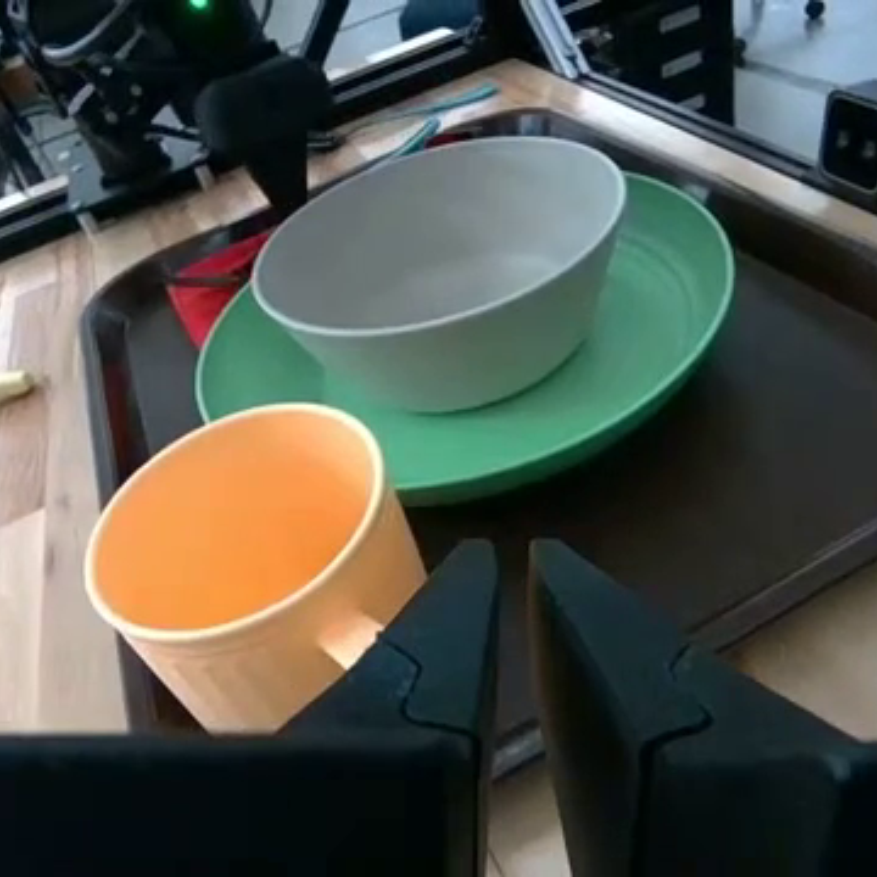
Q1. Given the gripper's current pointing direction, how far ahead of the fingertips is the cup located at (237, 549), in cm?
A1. about 13.7 centimetres

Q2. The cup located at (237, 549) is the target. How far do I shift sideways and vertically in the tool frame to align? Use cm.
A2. left: 8.1 centimetres; down: 6.6 centimetres

